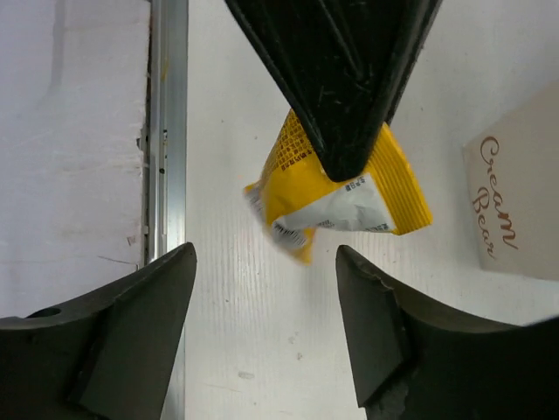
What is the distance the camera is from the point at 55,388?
0.061m

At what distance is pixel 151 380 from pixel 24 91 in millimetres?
402

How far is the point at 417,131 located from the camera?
12.11 inches

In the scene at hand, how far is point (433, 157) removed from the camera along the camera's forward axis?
303mm

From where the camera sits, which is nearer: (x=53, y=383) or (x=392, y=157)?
(x=53, y=383)

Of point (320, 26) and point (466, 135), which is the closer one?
point (320, 26)

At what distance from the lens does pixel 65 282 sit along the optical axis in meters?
0.336

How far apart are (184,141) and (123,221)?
0.324ft

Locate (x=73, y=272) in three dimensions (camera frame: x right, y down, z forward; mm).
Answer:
(-204, 57, 336)

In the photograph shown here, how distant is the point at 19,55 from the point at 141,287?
1.375 feet

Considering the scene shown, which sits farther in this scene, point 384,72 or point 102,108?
point 102,108

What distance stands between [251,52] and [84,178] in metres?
0.210

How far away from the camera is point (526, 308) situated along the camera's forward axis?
0.282 m

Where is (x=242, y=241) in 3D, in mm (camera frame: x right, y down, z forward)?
(-35, 24, 318)

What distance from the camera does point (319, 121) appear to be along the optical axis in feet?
0.361

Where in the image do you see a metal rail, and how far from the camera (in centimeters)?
(167,122), 34.2 centimeters

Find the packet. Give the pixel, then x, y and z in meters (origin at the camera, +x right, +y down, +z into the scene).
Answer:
(341, 187), at (0.022, -0.010, 0.123)

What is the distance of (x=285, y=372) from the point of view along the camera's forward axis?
302mm

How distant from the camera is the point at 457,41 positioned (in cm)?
31.1
